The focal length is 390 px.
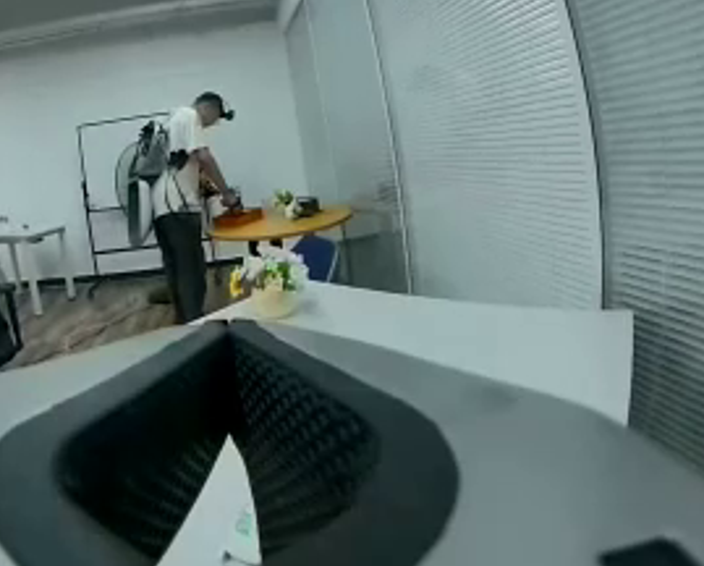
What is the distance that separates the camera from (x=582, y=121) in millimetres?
875

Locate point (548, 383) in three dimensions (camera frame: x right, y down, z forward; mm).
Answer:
(336, 183, 722)

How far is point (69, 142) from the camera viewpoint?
345.2cm

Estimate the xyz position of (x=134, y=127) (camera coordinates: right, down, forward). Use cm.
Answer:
(-225.8, -155.3, 351.5)

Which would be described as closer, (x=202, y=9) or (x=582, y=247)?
(x=582, y=247)

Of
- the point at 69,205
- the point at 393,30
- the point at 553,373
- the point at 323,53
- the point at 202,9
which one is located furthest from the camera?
the point at 69,205

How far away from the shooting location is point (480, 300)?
61.84 inches

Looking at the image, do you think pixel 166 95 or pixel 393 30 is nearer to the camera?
pixel 393 30

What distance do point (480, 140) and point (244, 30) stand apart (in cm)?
365.2

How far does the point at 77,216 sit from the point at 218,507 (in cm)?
437.6

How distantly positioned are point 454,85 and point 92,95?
4.022 metres

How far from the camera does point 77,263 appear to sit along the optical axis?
152.20 inches

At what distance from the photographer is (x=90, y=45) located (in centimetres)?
319.1

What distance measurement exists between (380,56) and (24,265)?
14.288ft

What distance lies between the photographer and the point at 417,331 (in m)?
0.969

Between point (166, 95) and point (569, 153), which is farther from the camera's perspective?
point (166, 95)

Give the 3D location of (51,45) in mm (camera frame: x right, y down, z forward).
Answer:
(-3354, -2518, 3041)

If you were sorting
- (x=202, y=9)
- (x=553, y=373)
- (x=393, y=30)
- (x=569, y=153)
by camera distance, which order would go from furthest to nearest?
1. (x=202, y=9)
2. (x=393, y=30)
3. (x=569, y=153)
4. (x=553, y=373)

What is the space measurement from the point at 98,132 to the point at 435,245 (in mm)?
3663

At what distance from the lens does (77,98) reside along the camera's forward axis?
131.06 inches

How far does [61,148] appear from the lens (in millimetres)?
3442

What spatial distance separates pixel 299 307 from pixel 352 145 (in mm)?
1672

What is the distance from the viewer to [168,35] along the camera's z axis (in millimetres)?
3431
